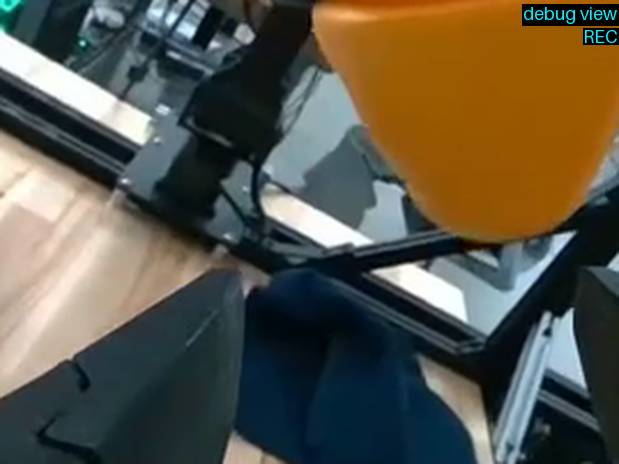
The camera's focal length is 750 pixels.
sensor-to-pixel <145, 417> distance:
6.9 cm
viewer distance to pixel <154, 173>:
73.9 cm
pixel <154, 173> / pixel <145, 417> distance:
68.7 cm
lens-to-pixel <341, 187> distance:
246.0 cm
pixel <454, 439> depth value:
61.2 cm
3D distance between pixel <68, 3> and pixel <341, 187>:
102.1 cm
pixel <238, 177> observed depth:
74.5 cm
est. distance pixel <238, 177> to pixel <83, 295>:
21.2 cm
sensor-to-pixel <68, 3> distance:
186.2 cm
